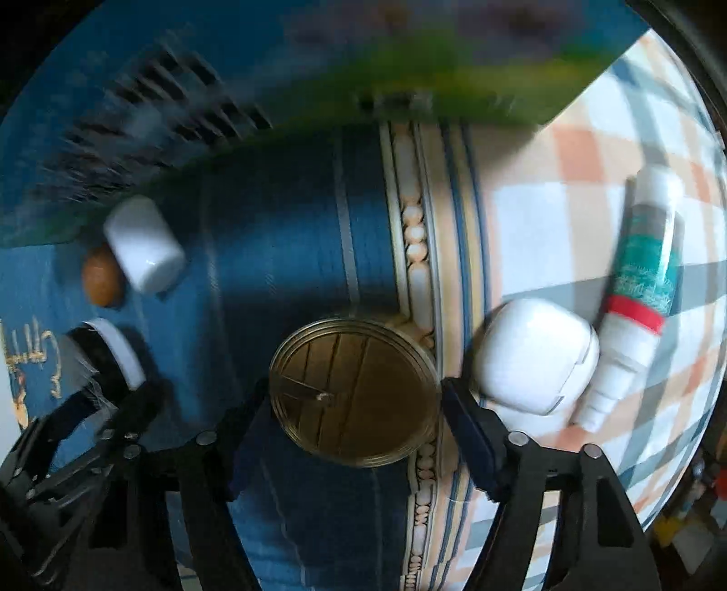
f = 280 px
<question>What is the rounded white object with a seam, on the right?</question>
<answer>A small white case</answer>
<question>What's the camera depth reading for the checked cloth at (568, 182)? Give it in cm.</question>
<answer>9</answer>
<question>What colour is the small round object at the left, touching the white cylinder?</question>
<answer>Brown</answer>
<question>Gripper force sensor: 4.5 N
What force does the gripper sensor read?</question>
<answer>The gripper force sensor reads 4.5 N.</answer>
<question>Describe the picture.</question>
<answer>A black gripper is around a round gold-coloured object on a blue striped cloth, with a white case, a tube and other small items around it on the blue and checked fabric.</answer>
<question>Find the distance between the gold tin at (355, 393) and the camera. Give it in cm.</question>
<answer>9</answer>
